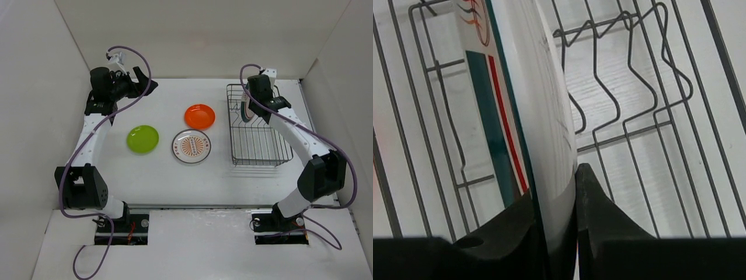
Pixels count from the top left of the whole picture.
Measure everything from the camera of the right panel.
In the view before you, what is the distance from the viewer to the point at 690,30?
14.33 inches

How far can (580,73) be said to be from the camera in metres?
0.36

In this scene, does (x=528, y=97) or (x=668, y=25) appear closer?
(x=528, y=97)

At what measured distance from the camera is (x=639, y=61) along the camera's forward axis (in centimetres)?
35.9

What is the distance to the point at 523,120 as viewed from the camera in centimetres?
8.7

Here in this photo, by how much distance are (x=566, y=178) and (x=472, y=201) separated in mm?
260

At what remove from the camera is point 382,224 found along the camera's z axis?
34.5 cm

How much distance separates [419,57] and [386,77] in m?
0.04

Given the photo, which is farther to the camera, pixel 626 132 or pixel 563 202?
pixel 626 132

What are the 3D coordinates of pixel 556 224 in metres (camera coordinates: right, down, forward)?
(-0.001, 0.022, 0.096)

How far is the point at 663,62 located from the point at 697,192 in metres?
0.13

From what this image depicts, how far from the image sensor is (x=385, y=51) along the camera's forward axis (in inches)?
13.94

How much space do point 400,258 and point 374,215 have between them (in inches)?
13.88

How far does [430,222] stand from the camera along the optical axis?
1.139 feet

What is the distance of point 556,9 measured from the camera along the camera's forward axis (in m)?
0.36

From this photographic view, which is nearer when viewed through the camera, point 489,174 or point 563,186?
point 563,186

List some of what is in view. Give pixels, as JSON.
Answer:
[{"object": "green-rimmed plate", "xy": [502, 86]}]

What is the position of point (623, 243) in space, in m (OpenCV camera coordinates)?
(0.006, 0.010, 0.034)
